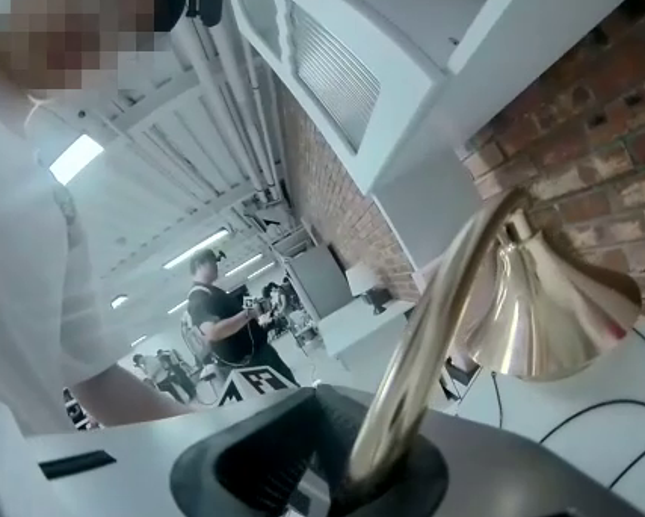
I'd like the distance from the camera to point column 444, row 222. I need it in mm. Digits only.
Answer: 452
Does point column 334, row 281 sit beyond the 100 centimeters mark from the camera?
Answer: yes
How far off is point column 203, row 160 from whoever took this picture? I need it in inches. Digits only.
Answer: 92.8
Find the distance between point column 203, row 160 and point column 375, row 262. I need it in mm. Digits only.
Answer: 2216
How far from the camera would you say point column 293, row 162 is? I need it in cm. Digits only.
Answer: 231.5
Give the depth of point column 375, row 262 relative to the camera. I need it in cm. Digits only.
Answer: 164.4
